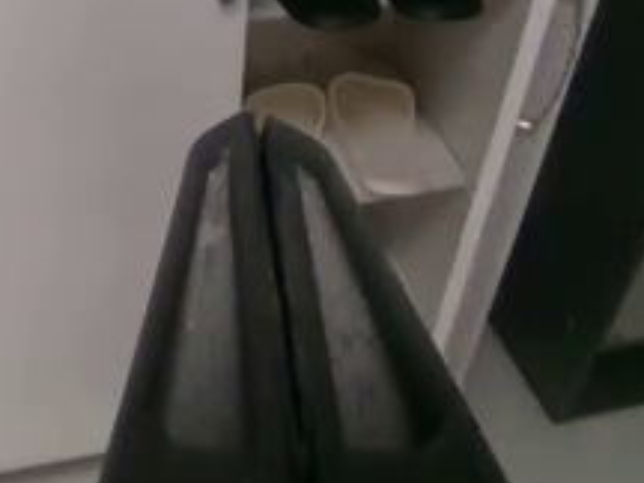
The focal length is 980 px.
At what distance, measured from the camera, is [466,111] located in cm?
93.8

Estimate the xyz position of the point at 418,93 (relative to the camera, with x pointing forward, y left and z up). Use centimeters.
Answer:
(103.1, -9.6, 15.3)

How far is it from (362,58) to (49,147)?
0.491m

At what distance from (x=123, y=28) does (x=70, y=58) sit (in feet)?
0.129

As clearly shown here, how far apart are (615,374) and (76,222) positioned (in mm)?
747

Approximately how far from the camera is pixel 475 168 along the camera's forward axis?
946mm

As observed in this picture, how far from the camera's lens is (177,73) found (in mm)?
649

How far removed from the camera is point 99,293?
2.564 ft

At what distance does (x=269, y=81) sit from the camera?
1.003m

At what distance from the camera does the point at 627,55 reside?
966 millimetres

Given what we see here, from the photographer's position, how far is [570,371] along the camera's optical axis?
3.792ft

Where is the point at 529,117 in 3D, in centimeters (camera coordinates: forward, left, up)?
(82.0, -16.4, 10.1)

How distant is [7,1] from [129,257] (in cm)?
25.9

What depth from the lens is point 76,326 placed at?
80.1 centimetres

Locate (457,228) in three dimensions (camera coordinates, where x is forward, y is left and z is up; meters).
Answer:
(0.987, -0.128, 0.014)

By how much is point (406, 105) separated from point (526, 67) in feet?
0.775

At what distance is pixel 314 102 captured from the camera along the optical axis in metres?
0.958

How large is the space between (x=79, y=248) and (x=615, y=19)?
0.559m
